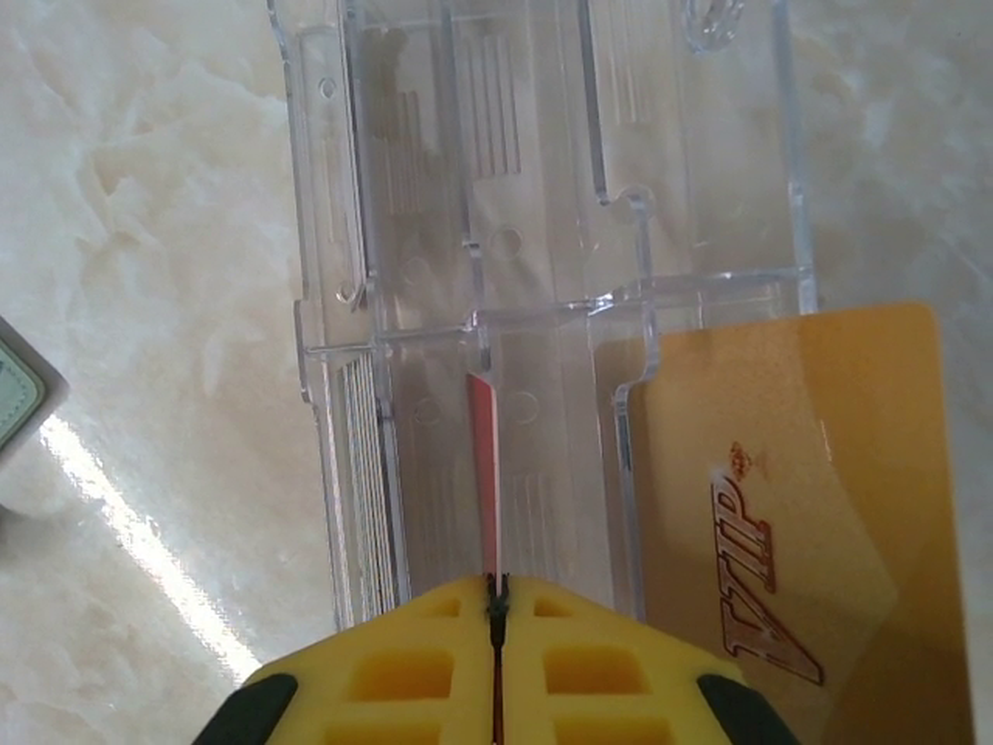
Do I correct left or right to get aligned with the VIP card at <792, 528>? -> Right.
